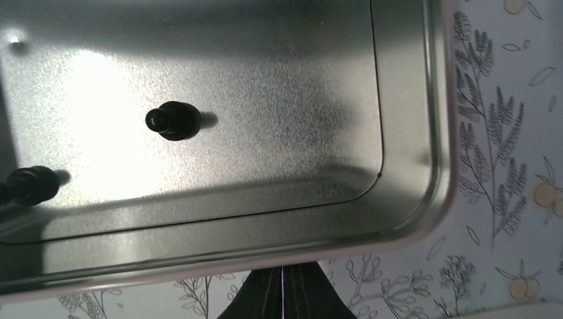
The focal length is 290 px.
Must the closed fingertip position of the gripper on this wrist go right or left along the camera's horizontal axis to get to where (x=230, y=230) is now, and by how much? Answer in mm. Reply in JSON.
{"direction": "left", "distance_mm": 27}

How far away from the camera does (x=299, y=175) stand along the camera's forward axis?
0.13m

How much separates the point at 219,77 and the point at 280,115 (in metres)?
0.03

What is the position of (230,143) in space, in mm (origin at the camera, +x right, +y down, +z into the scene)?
(-24, -8, 129)

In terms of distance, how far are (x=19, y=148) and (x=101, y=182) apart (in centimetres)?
3.6

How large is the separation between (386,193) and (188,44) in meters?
0.11

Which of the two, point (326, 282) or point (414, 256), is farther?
point (414, 256)

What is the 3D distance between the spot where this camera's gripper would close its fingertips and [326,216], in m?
0.04

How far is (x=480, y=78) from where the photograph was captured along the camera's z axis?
0.13 m

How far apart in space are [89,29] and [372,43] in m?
0.12

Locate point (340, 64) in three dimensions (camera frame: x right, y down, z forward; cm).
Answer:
(2.5, -4.3, 12.4)

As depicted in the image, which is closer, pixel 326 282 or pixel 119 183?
pixel 326 282

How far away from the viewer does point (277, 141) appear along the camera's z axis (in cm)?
13.0

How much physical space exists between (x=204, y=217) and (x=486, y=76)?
0.472 feet

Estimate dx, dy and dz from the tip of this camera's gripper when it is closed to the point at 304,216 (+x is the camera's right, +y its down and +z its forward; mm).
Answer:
(8, -9, 38)

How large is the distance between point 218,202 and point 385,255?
83 mm

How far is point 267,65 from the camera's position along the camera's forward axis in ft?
0.40

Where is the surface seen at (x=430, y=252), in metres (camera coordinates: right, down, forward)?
(0.071, 0.043, 0.135)

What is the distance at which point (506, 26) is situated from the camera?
125 mm

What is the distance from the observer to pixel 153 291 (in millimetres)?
132

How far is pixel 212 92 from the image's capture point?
0.12 m

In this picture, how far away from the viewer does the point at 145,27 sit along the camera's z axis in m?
0.12

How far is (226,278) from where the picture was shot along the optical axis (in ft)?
0.44

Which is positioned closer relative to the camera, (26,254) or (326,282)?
(326,282)

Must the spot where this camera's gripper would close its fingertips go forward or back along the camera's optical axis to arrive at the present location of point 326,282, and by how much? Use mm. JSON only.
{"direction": "back", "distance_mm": 27}
